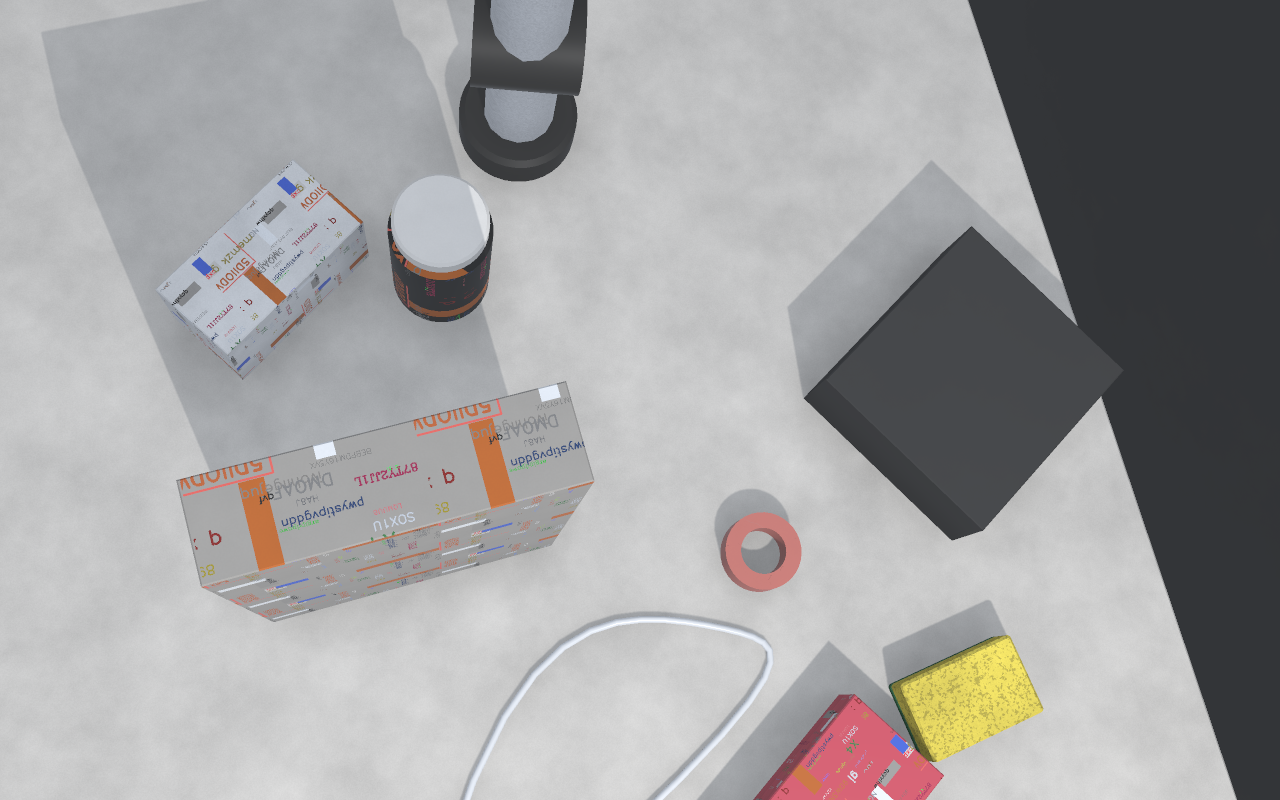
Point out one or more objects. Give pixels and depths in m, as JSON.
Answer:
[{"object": "box", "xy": [388, 504], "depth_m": 0.671}]

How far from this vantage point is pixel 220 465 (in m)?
0.948

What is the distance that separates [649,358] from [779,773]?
0.302 meters

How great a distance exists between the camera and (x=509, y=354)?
992mm

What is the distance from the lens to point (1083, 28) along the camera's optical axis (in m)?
1.186

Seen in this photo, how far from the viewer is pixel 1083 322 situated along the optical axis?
1.301 metres

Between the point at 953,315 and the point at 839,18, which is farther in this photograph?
the point at 839,18

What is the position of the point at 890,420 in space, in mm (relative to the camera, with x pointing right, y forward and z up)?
(171, 955, -14)

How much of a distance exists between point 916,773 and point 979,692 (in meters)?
0.074

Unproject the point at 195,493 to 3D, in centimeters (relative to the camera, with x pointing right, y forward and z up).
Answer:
(-21.0, 66.0, -4.4)

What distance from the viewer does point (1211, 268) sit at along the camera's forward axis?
42.95 inches

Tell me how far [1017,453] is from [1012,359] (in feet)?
0.219

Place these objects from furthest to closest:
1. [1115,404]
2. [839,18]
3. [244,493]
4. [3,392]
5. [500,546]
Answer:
1. [1115,404]
2. [839,18]
3. [3,392]
4. [500,546]
5. [244,493]

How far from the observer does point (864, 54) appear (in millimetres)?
1081

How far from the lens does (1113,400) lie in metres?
1.282

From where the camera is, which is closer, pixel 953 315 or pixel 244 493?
pixel 244 493

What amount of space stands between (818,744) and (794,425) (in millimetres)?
227

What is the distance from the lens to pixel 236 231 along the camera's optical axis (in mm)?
909
